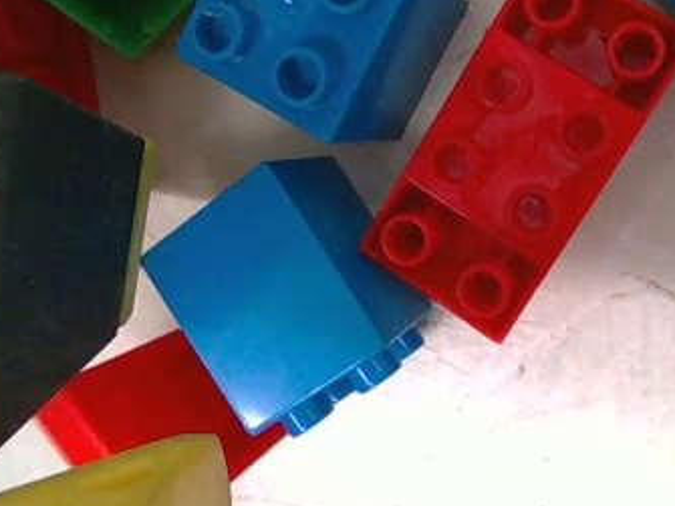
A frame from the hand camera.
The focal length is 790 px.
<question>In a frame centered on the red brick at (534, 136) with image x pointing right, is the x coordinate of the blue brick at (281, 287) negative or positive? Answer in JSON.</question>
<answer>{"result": "negative"}</answer>
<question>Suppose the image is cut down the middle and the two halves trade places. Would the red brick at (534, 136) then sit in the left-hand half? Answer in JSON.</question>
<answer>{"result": "yes"}</answer>
